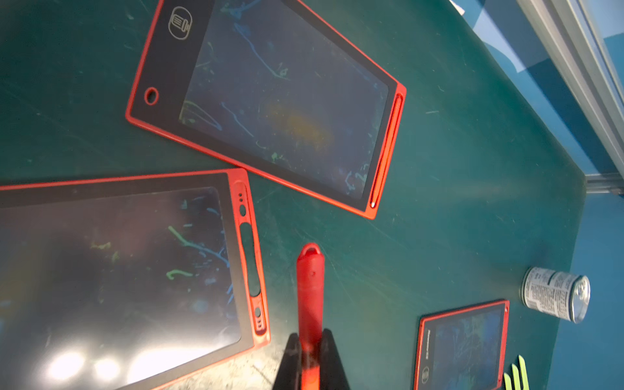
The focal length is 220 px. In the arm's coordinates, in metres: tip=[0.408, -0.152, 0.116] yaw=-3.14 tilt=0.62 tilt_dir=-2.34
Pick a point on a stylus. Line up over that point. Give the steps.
Stylus: pixel (310, 287)
Where the gripper would land: (256, 272)
Offset right in the picture ≈ -0.005 m (measured in the arm's xy plane; from this camera angle, the point appears right of the landing spot)
Offset up in the picture ≈ 0.025 m (measured in the arm's xy plane; from this camera angle, the point appears below the landing spot)
Picture right, in the arm's axes = (cos(yaw), sin(yaw)) = (cos(-3.14), sin(-3.14)) = (-1.000, -0.002)
Picture up, in the arm's axes = (-sin(yaw), cos(yaw)) = (0.002, -1.000)
Move = offset right × picture right + offset up × picture up = -0.005 × (-1.000, -0.002) + 0.025 × (0.002, -1.000) = (0.005, -0.025) m
New position = tip + move = (0.408, -0.152) + (0.005, -0.025) = (0.413, -0.177) m
Length of the move = √(0.005² + (-0.025)²) = 0.025 m
Already lined up (within 0.02 m)? 0.025 ≥ 0.02, so no
